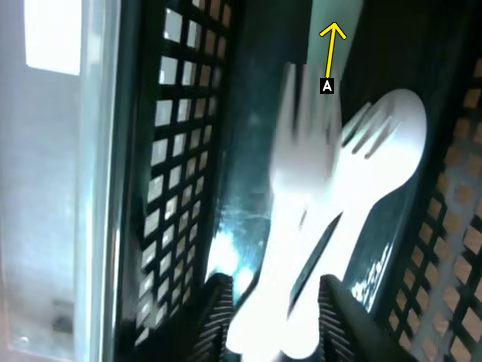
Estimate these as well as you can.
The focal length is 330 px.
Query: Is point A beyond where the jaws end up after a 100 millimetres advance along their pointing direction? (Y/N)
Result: N
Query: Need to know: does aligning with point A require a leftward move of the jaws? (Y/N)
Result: N
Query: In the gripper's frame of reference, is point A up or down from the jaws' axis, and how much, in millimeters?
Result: Go 74 millimetres up.
